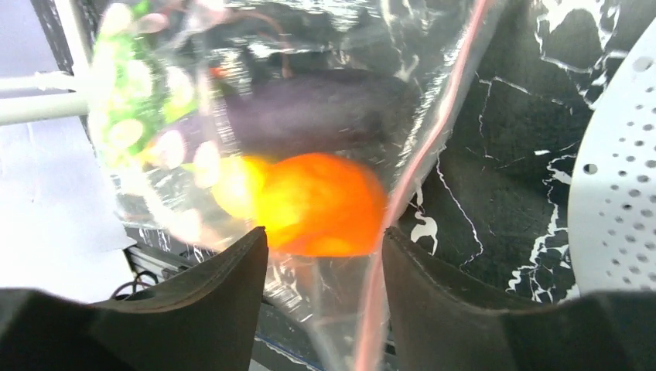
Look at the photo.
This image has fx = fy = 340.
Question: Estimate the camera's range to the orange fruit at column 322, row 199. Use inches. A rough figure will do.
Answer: 7 in

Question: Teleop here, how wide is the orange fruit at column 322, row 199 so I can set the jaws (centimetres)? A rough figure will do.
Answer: 8 cm

